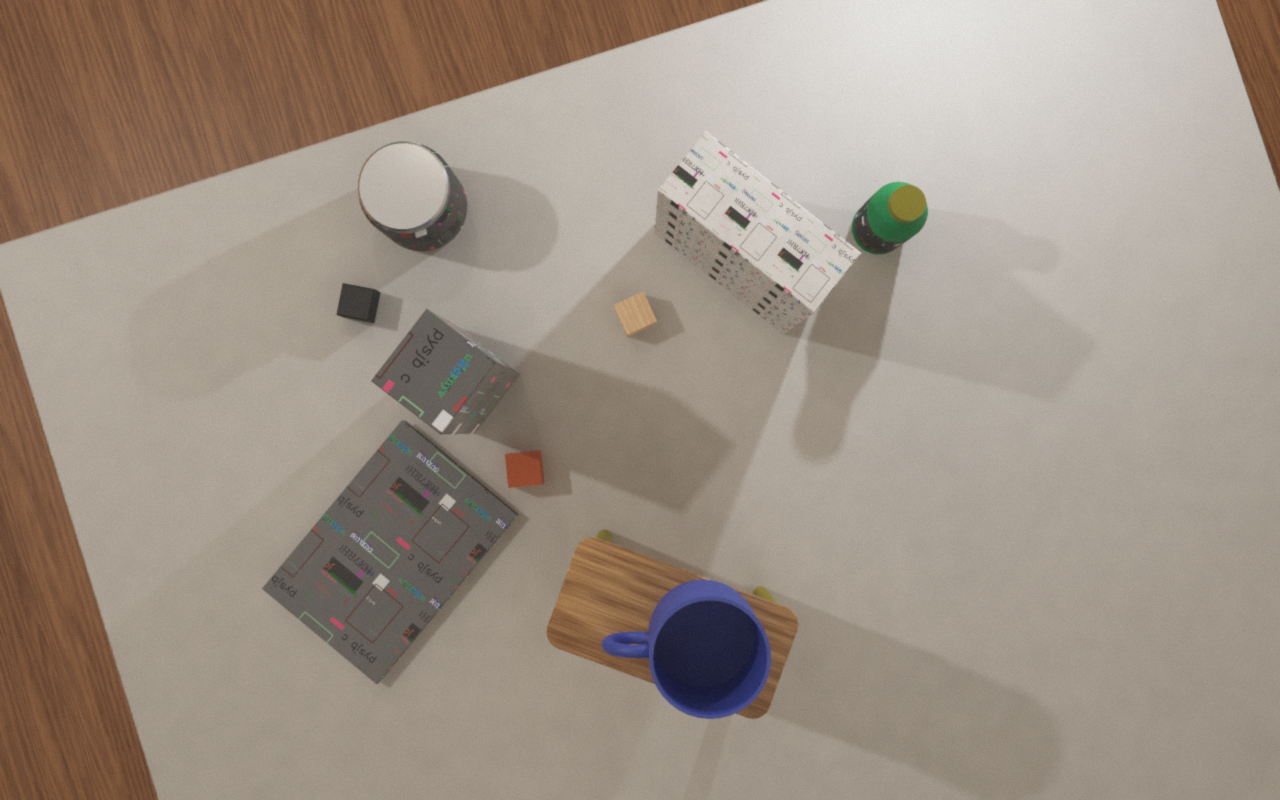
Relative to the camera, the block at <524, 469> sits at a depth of 1.23 metres.
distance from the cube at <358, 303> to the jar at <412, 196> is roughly 0.13 metres
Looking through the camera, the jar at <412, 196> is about 1.15 metres away.
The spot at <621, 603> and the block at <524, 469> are 0.19 metres apart.
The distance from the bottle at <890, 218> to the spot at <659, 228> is 0.21 metres.
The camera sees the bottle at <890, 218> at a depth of 1.14 metres.
